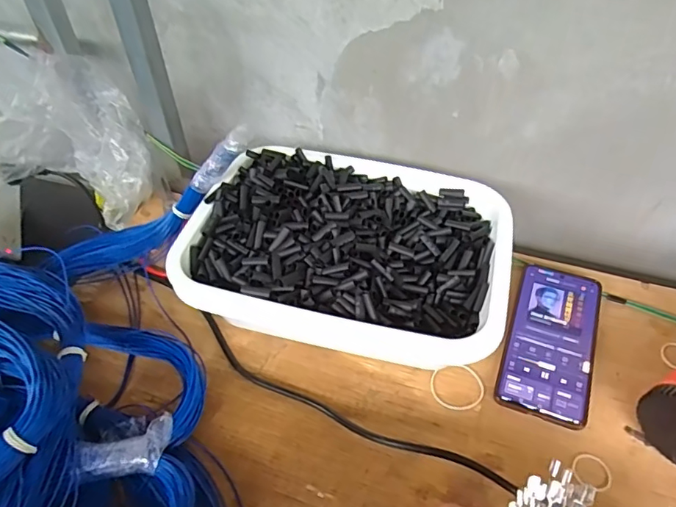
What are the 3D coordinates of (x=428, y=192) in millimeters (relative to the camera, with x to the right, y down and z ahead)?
(93, -62, 532)

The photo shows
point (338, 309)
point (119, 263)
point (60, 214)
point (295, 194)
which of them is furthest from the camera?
point (60, 214)

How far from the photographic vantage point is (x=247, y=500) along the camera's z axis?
0.41 meters

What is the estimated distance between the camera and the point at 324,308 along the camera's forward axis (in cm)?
43.7

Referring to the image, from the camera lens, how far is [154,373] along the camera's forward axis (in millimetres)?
488

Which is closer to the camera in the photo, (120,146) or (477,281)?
(477,281)

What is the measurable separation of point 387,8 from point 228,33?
0.18m

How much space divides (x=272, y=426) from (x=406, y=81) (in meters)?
0.37

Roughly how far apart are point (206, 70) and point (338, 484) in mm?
476

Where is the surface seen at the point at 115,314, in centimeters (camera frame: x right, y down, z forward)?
(-22.4, 6.1, 53.1)

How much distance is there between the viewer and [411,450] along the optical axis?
0.43 meters

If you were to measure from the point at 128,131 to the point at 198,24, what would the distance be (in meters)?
0.14

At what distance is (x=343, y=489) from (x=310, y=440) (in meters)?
0.05

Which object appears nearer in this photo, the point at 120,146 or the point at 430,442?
the point at 430,442

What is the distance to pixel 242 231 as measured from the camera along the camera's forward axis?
19.00 inches

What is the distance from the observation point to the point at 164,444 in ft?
1.33

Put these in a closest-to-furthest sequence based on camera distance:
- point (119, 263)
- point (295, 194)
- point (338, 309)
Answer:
point (338, 309), point (295, 194), point (119, 263)

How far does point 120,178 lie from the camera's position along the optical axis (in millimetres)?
574

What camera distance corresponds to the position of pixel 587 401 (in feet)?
1.46

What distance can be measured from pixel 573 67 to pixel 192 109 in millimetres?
439

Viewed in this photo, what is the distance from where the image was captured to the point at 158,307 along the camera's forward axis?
1.736 feet

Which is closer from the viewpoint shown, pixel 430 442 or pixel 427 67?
pixel 430 442

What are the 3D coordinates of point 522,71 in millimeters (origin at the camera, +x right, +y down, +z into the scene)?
(177, -175, 497)
